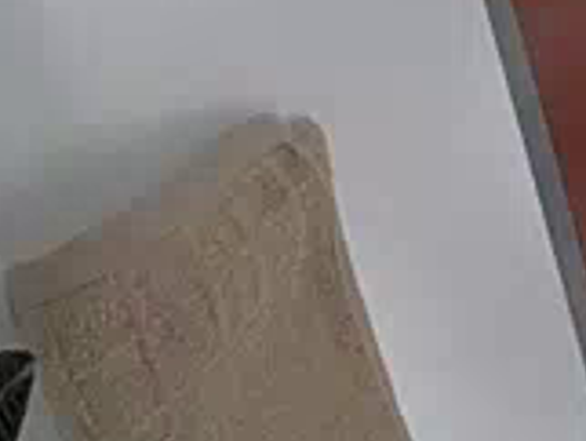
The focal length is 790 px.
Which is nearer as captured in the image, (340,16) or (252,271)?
(252,271)

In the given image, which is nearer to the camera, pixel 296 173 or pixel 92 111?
pixel 92 111

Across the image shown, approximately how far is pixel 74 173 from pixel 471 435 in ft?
0.983

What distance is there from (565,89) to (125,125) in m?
2.316

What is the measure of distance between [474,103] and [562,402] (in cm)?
22.9

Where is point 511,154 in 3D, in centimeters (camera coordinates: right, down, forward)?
(14.8, -4.4, 52.1)

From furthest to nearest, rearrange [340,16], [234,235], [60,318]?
[340,16]
[234,235]
[60,318]

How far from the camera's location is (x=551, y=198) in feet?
7.538

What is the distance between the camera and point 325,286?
36.9cm

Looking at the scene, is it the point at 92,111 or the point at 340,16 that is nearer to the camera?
the point at 92,111

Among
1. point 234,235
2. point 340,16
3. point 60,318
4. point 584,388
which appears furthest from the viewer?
point 584,388

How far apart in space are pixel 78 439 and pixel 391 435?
0.584ft

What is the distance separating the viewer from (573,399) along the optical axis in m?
0.574

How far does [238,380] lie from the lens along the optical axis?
325 mm

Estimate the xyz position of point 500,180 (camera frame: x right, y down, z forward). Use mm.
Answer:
(137, -27, 512)

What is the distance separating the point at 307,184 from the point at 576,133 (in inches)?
90.39

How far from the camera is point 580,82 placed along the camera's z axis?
2499 mm

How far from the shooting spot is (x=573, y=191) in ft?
7.920

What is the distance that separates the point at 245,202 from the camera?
326 millimetres

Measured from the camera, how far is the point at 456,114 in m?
0.477

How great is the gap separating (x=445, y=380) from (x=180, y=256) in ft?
0.733

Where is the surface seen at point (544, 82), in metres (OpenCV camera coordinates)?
(0.754, -0.415, 2.291)

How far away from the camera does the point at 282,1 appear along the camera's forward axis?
0.374 meters
